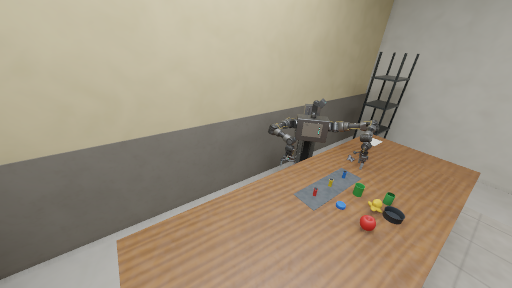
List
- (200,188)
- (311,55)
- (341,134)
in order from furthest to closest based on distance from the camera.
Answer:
(341,134), (311,55), (200,188)

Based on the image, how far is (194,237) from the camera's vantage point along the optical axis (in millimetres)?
1099

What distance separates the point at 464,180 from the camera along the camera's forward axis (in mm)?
1717

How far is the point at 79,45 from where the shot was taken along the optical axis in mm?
1327

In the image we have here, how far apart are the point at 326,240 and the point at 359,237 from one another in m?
0.213

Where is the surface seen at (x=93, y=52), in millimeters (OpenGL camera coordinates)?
(-1193, 672, -1382)

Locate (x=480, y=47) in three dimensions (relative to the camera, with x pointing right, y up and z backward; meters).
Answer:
(3.237, 1.392, -2.714)

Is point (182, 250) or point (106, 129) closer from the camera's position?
point (182, 250)

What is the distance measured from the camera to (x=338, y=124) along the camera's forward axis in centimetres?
209.7

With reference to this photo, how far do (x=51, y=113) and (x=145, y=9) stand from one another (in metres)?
1.044

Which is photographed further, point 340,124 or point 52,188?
point 340,124

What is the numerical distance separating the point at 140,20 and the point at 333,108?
3.113 m

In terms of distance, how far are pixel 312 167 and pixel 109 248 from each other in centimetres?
211.4

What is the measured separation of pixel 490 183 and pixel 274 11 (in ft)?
13.604

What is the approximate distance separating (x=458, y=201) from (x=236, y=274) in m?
1.771

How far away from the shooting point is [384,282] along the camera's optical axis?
93.0cm

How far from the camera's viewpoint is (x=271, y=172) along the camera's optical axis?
303.7 cm

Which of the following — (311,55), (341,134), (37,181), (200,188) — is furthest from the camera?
(341,134)

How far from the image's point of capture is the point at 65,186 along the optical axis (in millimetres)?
1559

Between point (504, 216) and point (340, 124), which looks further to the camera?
point (504, 216)

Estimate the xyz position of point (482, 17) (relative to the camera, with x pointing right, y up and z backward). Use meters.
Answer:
(3.174, 1.773, -2.637)

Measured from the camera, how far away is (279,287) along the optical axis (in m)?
0.891

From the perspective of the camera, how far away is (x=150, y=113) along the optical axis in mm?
1769
